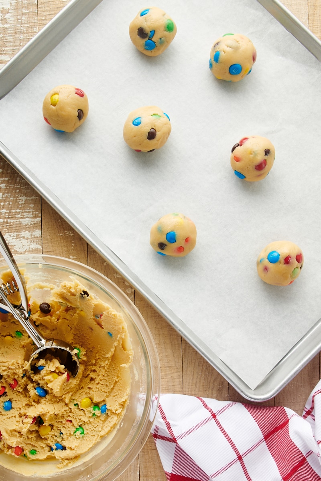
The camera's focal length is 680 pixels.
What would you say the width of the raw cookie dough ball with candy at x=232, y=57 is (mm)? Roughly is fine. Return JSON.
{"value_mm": 43}

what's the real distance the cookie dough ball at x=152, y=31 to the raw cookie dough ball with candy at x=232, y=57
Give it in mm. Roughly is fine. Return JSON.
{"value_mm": 72}

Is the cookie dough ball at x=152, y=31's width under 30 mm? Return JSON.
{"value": false}

